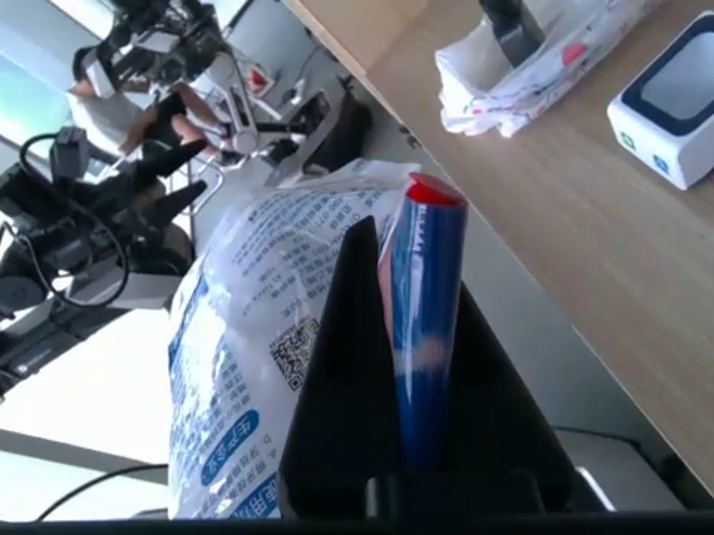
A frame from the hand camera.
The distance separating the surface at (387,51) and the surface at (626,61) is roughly four hundred ninety-six millimetres.
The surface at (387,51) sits nine hundred twenty-two millimetres from the camera.
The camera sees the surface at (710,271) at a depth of three hundred seventy-eight millimetres.
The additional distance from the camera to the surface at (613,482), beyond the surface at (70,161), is two hundred twenty-five millimetres.
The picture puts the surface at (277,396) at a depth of one hundred seven millimetres.
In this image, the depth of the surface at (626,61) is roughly five hundred twenty-six millimetres.
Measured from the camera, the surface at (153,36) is one thousand eight hundred nine millimetres away.
